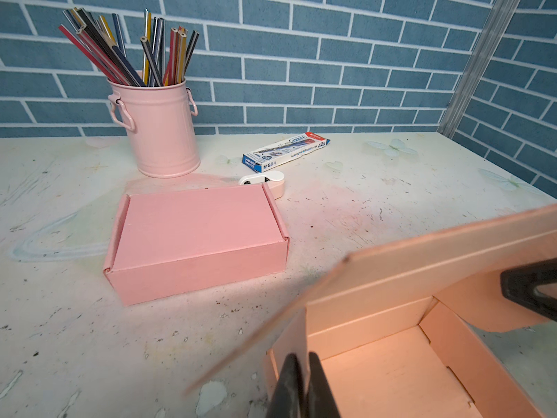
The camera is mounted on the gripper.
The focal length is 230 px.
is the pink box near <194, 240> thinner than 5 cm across No.
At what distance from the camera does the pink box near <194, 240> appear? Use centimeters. Roughly 21.7 cm.
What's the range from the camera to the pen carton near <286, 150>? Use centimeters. Roughly 44.4 cm.
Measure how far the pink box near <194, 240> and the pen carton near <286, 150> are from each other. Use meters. Roughly 0.280 m.
